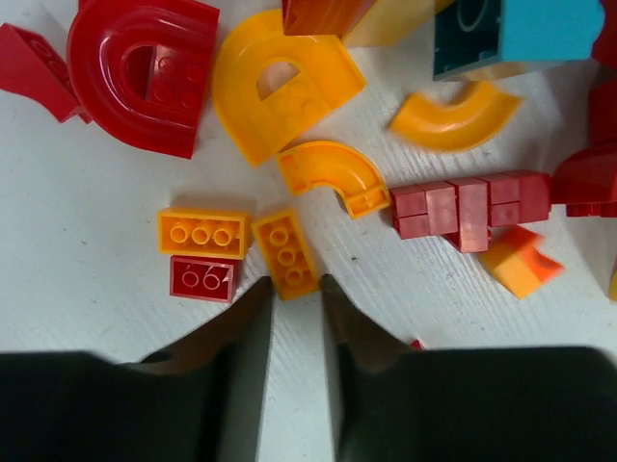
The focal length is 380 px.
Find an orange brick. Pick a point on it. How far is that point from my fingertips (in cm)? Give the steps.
Where the fingertips would meet: at (297, 283), depth ≈ 14.9 cm
Orange brick: at (286, 252), depth ≈ 14.3 cm
Forward = object depth - fingertip depth = 14.3 - 14.9 = -0.6 cm
Right of the fingertips ≈ -0.4 cm
Down from the fingertips ≈ -1.2 cm
Distance = √(forward² + right² + down²) = √((-0.6)² + (-0.4)² + (-1.2)²) = 1.4 cm
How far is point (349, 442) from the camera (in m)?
0.07
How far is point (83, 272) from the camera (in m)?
0.15
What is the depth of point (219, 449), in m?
0.07
